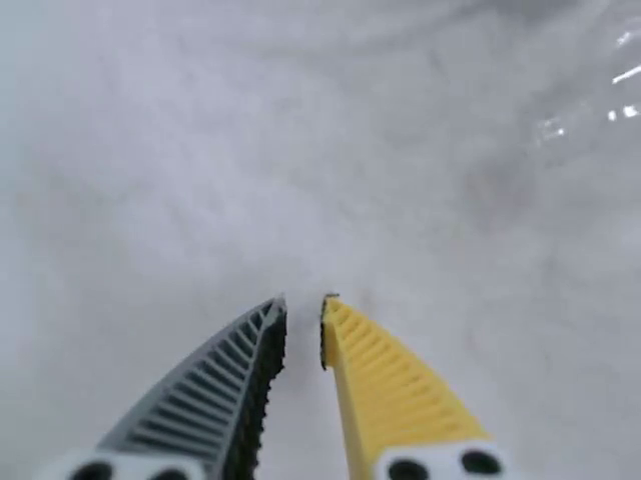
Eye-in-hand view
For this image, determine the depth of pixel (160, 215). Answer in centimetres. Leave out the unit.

15.6

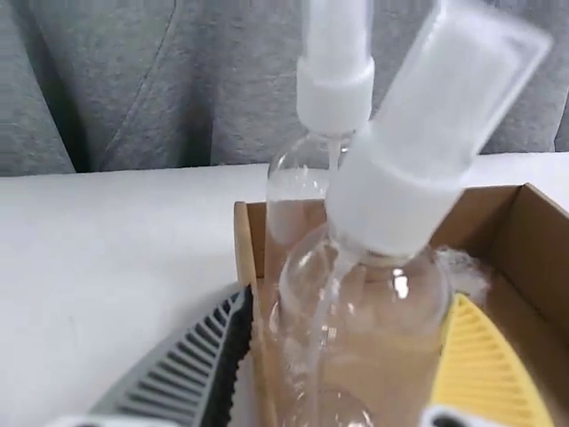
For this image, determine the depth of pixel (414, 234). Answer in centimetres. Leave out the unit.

9.1

